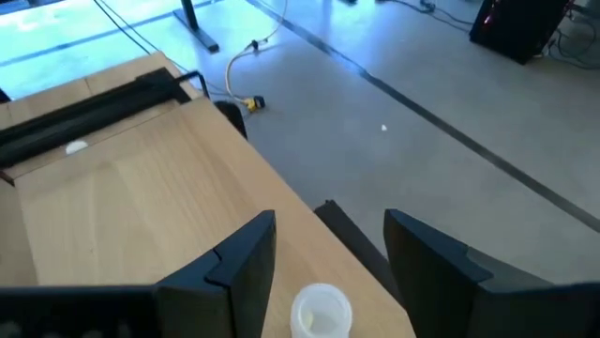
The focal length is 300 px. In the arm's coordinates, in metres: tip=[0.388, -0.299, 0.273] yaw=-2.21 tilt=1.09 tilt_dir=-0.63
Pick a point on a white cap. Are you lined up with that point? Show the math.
White cap: at (322, 309)
Where the gripper would land, going straight down: (326, 291)
Error right in the image ≈ -0.002 m
Error up in the image ≈ -0.009 m
Image right, in the arm's axes = (cos(yaw), sin(yaw)) = (cos(-2.21), sin(-2.21)) = (-0.597, -0.803)
Image up, in the arm's axes = (-sin(yaw), cos(yaw)) = (0.803, -0.597)
Move = error right × image right + error up × image up = -0.002 × (-0.597, -0.803) + (-0.009) × (0.803, -0.597) = (-0.006, 0.007) m
New position = tip + move = (0.388, -0.299) + (-0.006, 0.007) = (0.382, -0.292) m
Length of the move = √((-0.006)² + 0.007²) = 0.009 m
Lined up (within 0.02 m)? 0.009 < 0.02, so yes
